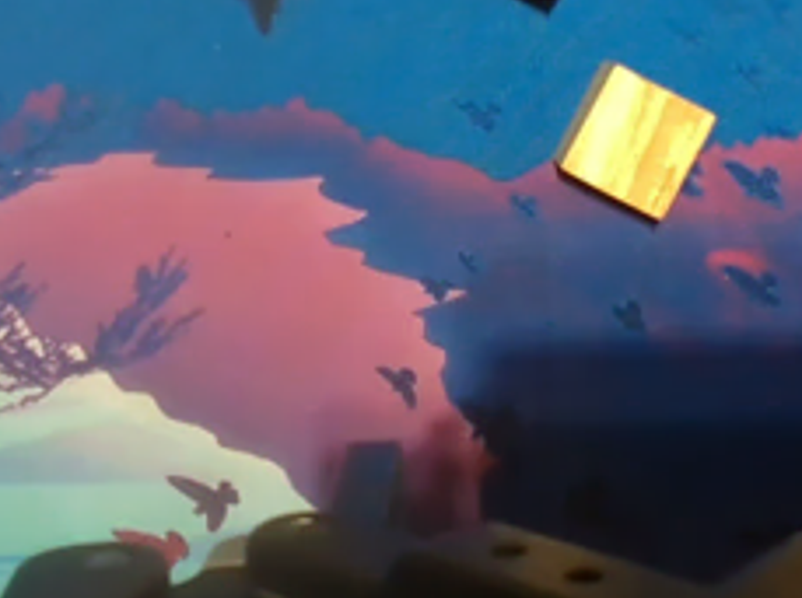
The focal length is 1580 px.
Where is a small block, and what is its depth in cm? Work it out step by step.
Position in the image: (635, 138)
Endpoints: (580, 114), (689, 170)
Span in pixels = √((689 - 580)² + (170 - 114)²) = 123 px
True span ≈ 3.1 cm
Distance from the camera = focal length · true span / span in pixels = 1580 · 3.1 / 123 = 39.8 cm
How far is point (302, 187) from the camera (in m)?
0.425
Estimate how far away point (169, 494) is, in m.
0.428
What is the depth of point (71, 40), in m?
0.425
